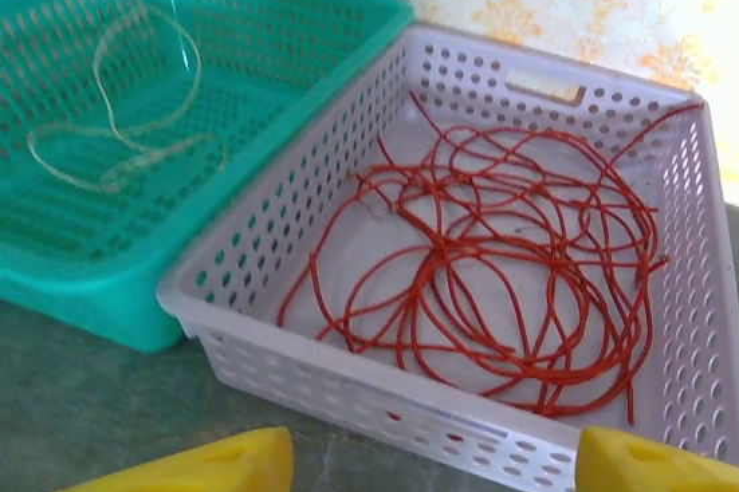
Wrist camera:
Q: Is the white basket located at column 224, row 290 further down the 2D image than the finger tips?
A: no
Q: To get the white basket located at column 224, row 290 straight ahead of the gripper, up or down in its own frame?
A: down
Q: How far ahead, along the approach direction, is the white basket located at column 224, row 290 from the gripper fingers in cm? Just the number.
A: 16.5
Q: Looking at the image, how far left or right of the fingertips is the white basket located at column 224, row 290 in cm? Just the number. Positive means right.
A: -10.8
